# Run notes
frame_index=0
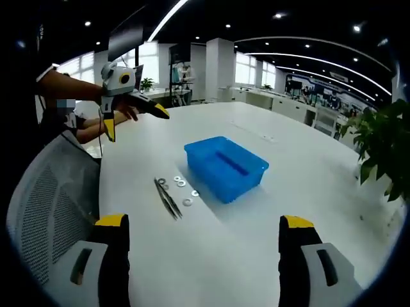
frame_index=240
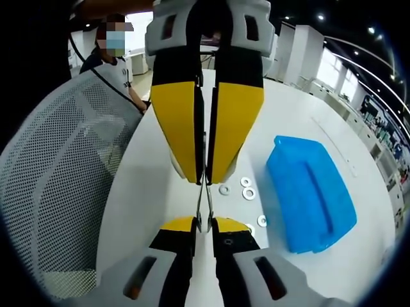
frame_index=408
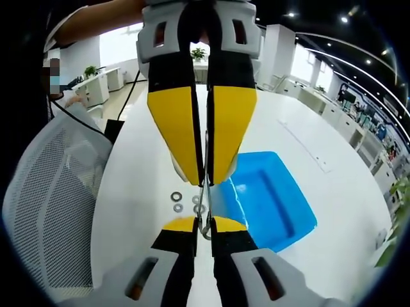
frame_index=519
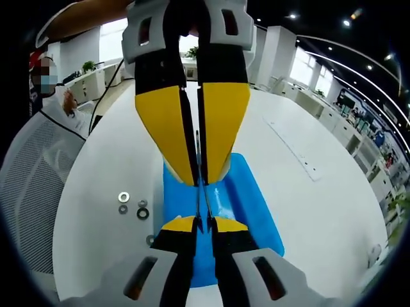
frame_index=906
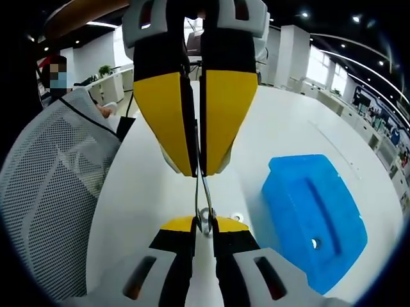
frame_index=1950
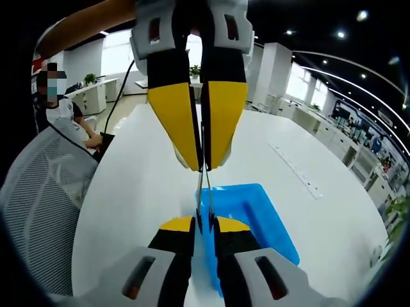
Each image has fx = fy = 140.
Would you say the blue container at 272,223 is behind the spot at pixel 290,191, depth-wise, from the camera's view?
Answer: No.
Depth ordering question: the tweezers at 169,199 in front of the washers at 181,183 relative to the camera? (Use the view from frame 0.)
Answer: Yes.
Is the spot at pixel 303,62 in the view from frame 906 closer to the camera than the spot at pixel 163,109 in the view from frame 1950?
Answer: No.
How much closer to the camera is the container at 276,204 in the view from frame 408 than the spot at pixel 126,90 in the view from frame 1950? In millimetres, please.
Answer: 3449 millimeters.
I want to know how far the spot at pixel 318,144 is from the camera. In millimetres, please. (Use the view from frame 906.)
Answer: 275 millimeters.
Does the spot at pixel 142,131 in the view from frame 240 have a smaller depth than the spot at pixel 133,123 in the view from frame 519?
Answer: Yes.
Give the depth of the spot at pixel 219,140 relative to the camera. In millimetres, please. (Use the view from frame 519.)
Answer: 58 millimeters.
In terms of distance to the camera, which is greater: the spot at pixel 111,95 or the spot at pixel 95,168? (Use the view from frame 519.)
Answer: The spot at pixel 111,95.
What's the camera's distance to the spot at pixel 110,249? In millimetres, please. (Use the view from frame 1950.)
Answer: 133 millimeters.
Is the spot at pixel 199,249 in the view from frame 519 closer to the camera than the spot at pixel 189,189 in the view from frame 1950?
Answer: Yes.
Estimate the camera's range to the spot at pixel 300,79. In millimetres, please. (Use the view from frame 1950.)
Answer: 3607 millimeters.
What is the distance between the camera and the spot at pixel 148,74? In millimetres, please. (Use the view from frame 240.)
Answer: 3322 millimeters.
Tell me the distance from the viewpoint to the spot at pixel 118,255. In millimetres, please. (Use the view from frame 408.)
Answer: 126 millimeters.
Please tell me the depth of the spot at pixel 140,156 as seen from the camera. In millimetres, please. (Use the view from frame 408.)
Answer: 278 millimeters.
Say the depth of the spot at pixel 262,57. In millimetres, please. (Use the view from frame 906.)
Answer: 2032 millimeters.
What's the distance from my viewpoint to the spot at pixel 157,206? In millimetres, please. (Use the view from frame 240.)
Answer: 149 millimeters.
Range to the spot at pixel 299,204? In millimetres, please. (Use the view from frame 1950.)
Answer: 266 millimeters.
